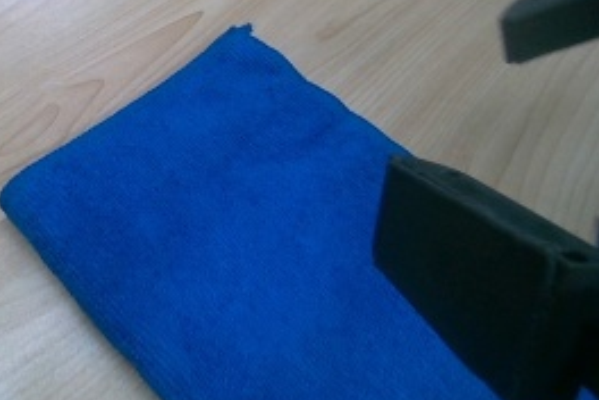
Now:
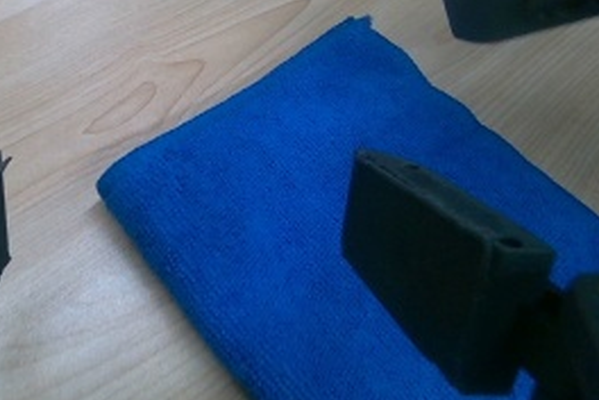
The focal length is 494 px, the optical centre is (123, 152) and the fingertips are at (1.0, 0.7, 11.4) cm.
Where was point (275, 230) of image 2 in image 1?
[160, 224]
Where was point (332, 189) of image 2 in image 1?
[214, 183]
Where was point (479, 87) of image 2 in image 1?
[354, 78]
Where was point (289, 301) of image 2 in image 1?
[169, 284]
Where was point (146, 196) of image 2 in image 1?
[37, 207]
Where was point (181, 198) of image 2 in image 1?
[68, 205]
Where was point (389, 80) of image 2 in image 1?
[266, 80]
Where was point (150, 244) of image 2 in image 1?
[43, 247]
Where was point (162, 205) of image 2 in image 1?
[51, 213]
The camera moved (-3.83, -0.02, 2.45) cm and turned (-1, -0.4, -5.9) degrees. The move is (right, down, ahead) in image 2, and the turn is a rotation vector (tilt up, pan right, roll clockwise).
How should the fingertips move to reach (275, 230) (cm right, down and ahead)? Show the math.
In image 1: (160, 224)
Lens distortion: small
Without the rotation = (160, 224) rotated by (1, 0.4, 5.9) degrees = (156, 219)
Parallax in x = 156 - 275 = -119 px
Pixels from centre = 156 - 123 = 33 px
Depth = (focal length * move right - pixels from centre * move ahead) / parallax = (494 * (-3.83) - 33 * 2.45) / (-119) = (-1892.02 - 80.85) / (-119) = -1972.87 / (-119) = 16.6 cm
Right of the camera = (x - centre x) * depth / focal length = (275 - 123) * 16.6 / 494 = 5.1 cm
Down from the camera = (y - centre y) * depth / focal length = (230 - 152) * 16.6 / 494 = 2.6 cm
Offset = (right, down, depth) - fingertips = (5.1, 2.6, 16.6) - (1.0, 0.7, 11.4) = (4.1, 1.9, 5.2) cm
Would closing now pinch that exact spot? no
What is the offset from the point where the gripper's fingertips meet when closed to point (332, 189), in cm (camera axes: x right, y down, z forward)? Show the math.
In image 1: (214, 183)
Lens distortion: small
Without the rotation = (214, 183) rotated by (1, 0.4, 5.9) degrees = (214, 184)
Parallax in x = 214 - 332 = -118 px
Pixels from centre = 214 - 123 = 91 px
Depth = (focal length * move right - pixels from centre * move ahead) / parallax = (494 * (-3.83) - 91 * 2.45) / (-118) = (-1892.02 - 222.95) / (-118) = -2114.97 / (-118) = 17.9 cm
Right of the camera = (x - centre x) * depth / focal length = (332 - 123) * 17.9 / 494 = 7.6 cm
Down from the camera = (y - centre y) * depth / focal length = (189 - 152) * 17.9 / 494 = 1.3 cm
Offset = (right, down, depth) - fingertips = (7.6, 1.3, 17.9) - (1.0, 0.7, 11.4) = (6.6, 0.6, 6.5) cm
Would closing now pinch that exact spot? no
